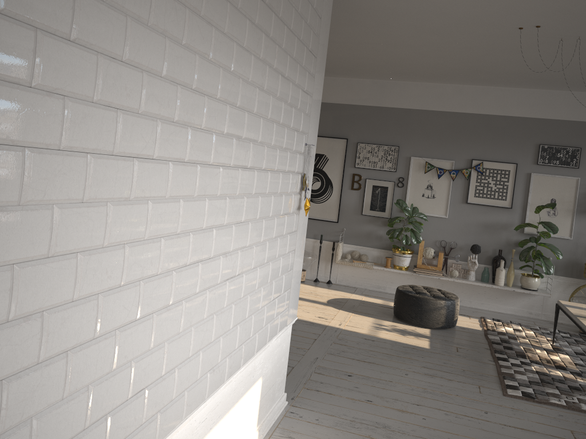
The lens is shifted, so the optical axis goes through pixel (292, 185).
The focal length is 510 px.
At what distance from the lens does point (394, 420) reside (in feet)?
11.0

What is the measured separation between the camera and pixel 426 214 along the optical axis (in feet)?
23.1

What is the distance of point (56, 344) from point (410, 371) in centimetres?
365

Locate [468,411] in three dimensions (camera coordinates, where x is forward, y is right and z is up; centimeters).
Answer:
(361, 125, -162)

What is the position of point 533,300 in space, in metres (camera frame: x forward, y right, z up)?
(6.68, 3.17, -1.52)

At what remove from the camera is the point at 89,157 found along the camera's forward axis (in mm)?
1213

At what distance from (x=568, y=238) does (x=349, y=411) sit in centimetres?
454

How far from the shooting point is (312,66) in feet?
9.96

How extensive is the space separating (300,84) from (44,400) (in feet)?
6.77

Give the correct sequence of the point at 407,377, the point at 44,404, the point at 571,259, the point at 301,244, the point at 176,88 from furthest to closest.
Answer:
the point at 571,259, the point at 407,377, the point at 301,244, the point at 176,88, the point at 44,404

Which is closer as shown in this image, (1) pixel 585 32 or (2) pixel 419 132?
(1) pixel 585 32

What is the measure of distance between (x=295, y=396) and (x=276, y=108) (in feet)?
6.99

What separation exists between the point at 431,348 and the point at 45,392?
4362 mm

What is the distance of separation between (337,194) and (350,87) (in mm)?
1567

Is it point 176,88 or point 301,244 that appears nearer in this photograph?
point 176,88

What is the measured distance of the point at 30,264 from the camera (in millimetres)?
1070

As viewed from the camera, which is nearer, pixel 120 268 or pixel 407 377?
pixel 120 268

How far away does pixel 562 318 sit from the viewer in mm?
6568

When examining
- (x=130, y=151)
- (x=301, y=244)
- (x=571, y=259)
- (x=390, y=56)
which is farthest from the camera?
(x=571, y=259)

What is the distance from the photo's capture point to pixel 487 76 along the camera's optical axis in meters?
6.28

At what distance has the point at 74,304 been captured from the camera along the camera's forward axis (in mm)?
1218

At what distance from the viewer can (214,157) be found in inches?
73.5

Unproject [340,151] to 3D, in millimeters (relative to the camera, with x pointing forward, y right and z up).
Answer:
(7369, 695, 492)
